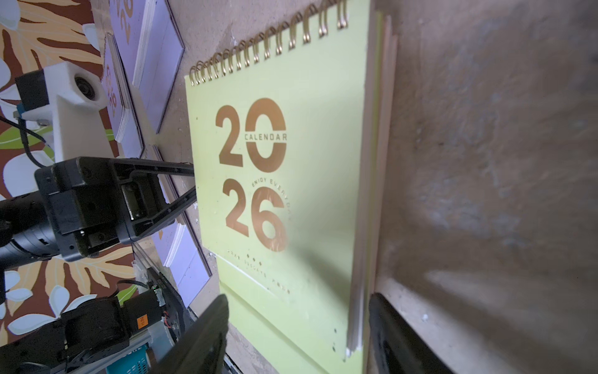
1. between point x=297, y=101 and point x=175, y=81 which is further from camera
point x=175, y=81
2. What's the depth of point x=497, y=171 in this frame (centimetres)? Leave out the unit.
7.5
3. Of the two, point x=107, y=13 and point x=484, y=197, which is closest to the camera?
point x=484, y=197
